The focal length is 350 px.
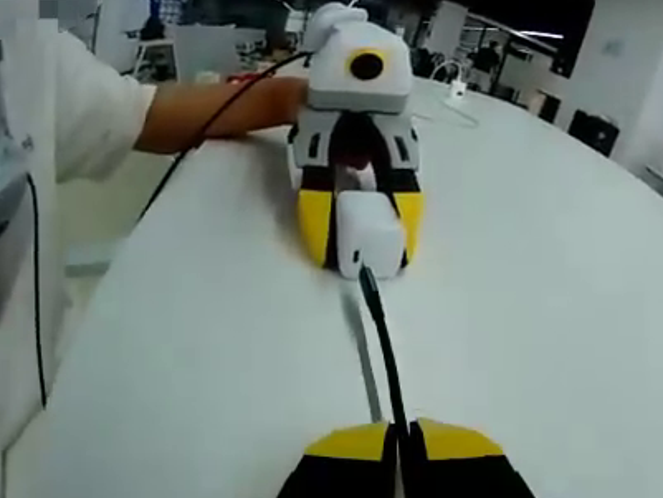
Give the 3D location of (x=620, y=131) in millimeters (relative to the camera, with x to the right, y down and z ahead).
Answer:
(2273, -1033, 2003)

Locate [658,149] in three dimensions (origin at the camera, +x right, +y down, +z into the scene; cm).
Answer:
(265.1, -92.3, 187.1)

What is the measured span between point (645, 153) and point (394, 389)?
3.170 meters

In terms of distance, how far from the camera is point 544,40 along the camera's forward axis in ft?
13.983

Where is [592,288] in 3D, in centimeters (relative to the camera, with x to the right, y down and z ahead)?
(21.7, 3.1, 23.3)

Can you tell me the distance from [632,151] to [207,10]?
6.558m

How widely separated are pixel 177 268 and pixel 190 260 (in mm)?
11

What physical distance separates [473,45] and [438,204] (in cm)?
650.7

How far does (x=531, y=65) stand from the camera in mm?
4414

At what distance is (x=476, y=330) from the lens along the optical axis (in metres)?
0.182

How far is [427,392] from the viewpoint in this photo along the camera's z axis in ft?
0.475

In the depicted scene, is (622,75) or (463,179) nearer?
(463,179)

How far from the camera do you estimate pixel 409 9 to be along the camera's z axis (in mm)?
5101

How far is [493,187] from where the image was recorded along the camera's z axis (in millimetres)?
387

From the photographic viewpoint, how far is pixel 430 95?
3.324 ft

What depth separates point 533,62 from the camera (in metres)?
4.382

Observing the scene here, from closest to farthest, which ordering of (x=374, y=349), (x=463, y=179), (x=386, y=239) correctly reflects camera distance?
(x=374, y=349) < (x=386, y=239) < (x=463, y=179)

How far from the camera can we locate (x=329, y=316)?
18.0 centimetres

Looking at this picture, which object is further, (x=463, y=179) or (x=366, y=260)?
(x=463, y=179)

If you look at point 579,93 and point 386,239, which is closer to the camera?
point 386,239

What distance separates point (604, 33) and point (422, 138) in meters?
3.325

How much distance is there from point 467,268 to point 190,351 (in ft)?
0.607

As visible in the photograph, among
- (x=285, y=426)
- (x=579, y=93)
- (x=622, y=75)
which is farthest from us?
(x=579, y=93)
